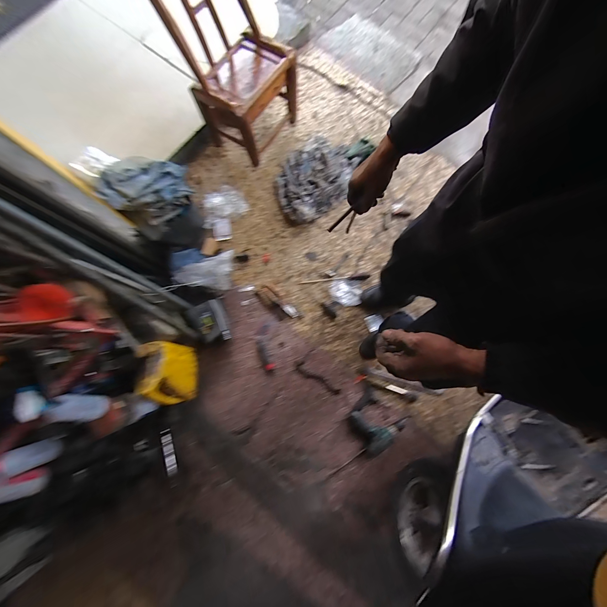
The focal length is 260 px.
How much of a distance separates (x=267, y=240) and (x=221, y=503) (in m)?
1.194

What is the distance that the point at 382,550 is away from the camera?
3.299ft

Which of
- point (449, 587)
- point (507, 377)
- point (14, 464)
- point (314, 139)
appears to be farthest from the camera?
point (314, 139)

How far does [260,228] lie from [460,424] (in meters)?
1.317

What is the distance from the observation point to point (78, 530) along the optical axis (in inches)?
40.38

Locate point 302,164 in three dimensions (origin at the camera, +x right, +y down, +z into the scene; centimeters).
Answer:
(-0.5, -73.9, 135.9)

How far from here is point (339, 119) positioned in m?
1.499

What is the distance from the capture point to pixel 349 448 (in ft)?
3.649

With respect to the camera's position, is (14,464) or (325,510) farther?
(325,510)

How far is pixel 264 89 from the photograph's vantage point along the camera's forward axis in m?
1.141

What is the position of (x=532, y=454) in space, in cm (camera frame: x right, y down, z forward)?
(75.5, 50.0, 84.3)

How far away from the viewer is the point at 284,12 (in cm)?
161.2

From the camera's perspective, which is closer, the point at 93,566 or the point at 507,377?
the point at 507,377

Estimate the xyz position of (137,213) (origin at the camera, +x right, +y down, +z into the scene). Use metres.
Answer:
(-0.706, -0.384, 1.088)

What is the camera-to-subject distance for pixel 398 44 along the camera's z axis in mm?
1785

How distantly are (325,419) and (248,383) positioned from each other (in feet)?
1.251

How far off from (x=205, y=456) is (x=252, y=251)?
95.3 cm

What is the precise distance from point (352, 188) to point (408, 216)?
0.994 metres

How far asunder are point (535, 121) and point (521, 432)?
1.008 meters

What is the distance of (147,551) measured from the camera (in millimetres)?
1045

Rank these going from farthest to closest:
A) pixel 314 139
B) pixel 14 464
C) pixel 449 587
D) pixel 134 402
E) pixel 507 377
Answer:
pixel 314 139, pixel 134 402, pixel 14 464, pixel 449 587, pixel 507 377

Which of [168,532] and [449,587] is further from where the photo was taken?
[168,532]

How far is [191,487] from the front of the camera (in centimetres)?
108.0
